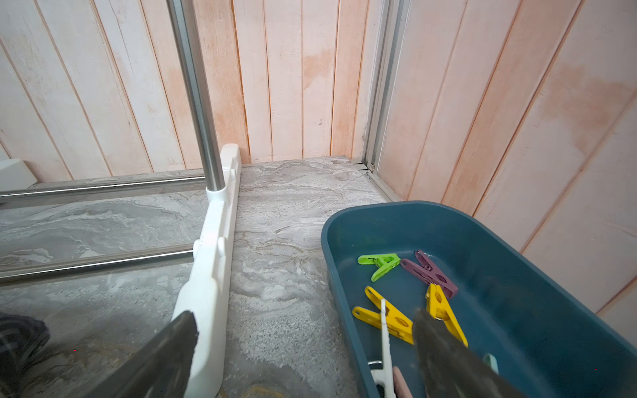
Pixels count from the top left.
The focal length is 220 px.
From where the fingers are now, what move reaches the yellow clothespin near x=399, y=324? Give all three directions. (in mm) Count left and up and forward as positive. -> (-81, -93, 66)
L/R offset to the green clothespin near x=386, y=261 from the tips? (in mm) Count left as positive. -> -90
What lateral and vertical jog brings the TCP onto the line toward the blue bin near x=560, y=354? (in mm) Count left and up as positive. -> (-186, -81)
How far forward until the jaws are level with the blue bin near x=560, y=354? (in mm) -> 37
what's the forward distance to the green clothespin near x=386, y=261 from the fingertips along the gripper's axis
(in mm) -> 134
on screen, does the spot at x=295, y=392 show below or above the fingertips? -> below
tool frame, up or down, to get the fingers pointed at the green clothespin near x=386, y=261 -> down
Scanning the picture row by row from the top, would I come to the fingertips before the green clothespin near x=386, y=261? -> no
